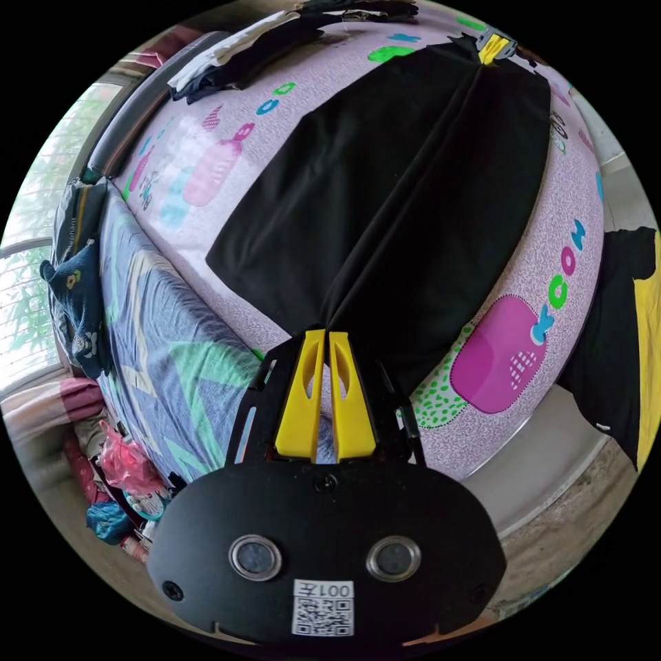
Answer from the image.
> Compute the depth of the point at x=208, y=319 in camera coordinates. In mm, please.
271 mm
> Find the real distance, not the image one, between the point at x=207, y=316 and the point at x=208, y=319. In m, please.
0.006 m
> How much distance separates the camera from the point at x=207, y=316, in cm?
27.2 cm
